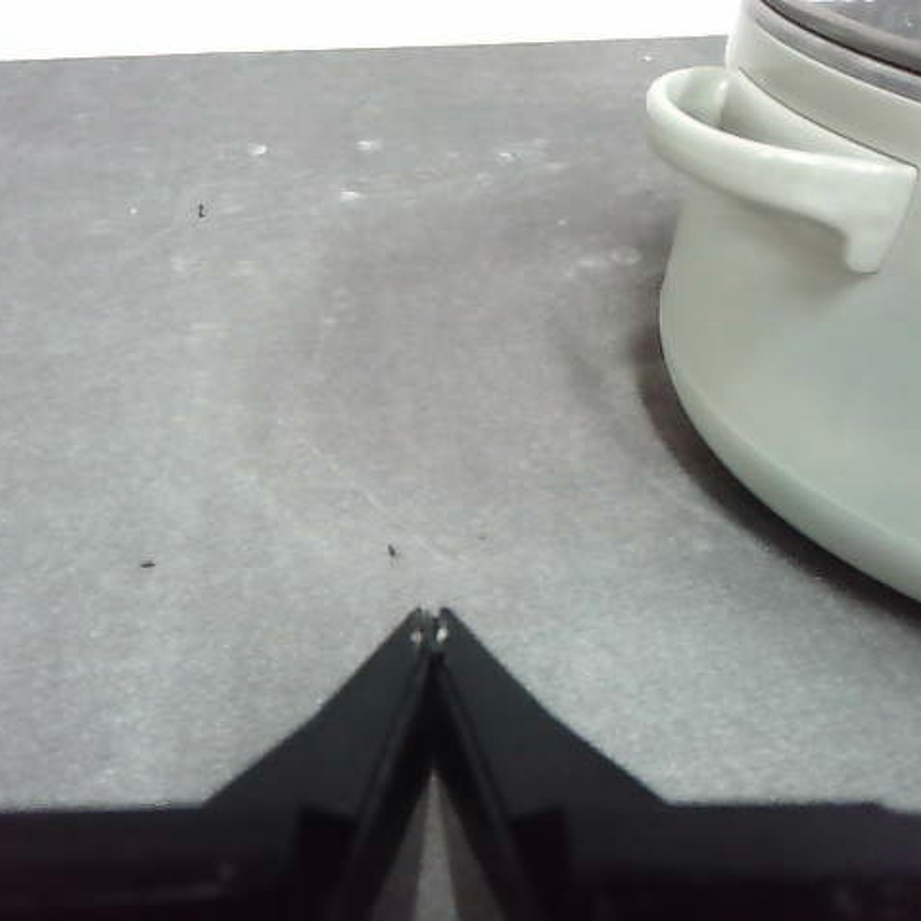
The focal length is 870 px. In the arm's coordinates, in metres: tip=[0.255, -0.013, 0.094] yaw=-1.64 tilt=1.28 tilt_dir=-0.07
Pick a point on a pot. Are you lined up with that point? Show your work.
Pot: pixel (845, 302)
Spot straight below the gripper: (428, 911)
Gap right in the picture: about 0.098 m
Gap up in the picture: about 0.098 m
Picture right, in the arm's axes = (cos(yaw), sin(yaw)) = (cos(-1.64), sin(-1.64)) = (-0.069, -0.998)
Picture up, in the arm's axes = (-sin(yaw), cos(yaw)) = (0.998, -0.069)
Move = gap right * picture right + gap up * picture up = 0.098 * (-0.069, -0.998) + 0.098 * (0.998, -0.069) = (0.091, -0.105) m
New position = tip + move = (0.255, -0.013) + (0.091, -0.105) = (0.346, -0.118) m
Length of the move = sqrt(0.091^2 + (-0.105)^2) = 0.139 m
Lined up (within 0.02 m)? 0.139 >= 0.02, so no
